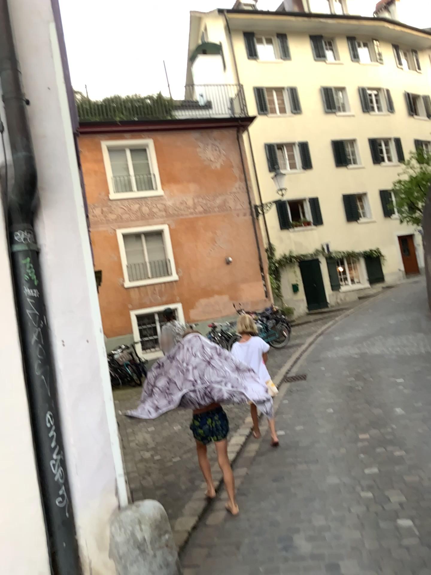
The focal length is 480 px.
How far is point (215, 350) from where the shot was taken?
3422 millimetres

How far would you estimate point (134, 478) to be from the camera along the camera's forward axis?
4.17 meters

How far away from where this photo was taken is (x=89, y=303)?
2381 millimetres

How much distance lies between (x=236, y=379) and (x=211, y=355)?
0.25m

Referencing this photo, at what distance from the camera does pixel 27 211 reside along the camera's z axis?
224 cm

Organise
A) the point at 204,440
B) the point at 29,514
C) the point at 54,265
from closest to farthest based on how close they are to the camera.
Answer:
the point at 29,514, the point at 54,265, the point at 204,440

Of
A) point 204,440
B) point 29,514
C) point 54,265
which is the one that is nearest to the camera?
point 29,514

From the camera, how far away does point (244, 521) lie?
123 inches

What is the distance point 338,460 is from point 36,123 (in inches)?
129

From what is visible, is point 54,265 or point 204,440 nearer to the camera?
point 54,265

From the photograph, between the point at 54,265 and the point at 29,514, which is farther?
the point at 54,265

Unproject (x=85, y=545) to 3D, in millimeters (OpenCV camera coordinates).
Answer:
(-603, 1195, 2191)

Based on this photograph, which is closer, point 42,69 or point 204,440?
point 42,69

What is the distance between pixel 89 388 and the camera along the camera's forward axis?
232cm

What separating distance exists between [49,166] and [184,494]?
8.54ft

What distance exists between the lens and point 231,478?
3826mm

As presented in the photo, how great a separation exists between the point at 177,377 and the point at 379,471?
1682 mm

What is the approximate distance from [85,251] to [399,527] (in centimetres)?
235

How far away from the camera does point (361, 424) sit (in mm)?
4633

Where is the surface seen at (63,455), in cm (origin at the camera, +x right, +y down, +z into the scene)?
(-71, 79, 222)

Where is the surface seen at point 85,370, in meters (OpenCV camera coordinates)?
(-0.64, 0.41, 2.32)

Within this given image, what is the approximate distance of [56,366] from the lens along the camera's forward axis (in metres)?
2.26

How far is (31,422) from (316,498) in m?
2.07
